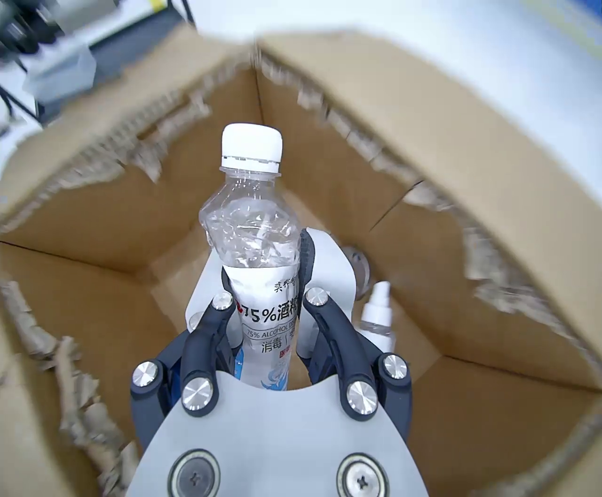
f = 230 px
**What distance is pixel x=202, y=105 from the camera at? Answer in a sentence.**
From where the picture was taken, pixel x=202, y=105 is about 177 mm away.

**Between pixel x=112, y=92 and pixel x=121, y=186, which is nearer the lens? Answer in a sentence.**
Of the two, pixel x=121, y=186 and pixel x=112, y=92, the one nearest the camera is pixel x=112, y=92.

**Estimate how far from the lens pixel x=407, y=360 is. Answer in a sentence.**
The camera sees pixel x=407, y=360 at a depth of 233 mm.

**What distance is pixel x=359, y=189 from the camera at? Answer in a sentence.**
Pixel x=359, y=189 appears at a camera distance of 179 mm.

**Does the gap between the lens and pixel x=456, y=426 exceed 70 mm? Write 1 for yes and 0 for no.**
1

